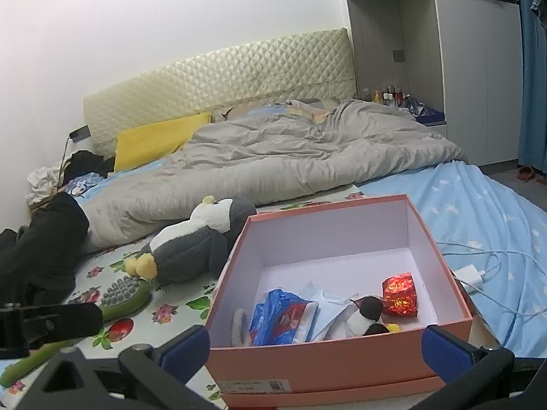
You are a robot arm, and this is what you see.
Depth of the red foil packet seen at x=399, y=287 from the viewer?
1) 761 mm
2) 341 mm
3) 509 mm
3) 509 mm
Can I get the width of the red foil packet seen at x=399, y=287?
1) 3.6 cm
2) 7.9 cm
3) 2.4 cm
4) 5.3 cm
4) 5.3 cm
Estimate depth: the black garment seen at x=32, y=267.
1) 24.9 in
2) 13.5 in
1) 24.9 in
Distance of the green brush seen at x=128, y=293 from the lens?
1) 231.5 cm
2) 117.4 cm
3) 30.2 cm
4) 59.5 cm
4) 59.5 cm
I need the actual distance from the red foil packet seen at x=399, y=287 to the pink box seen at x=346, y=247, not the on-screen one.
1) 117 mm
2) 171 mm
2) 171 mm
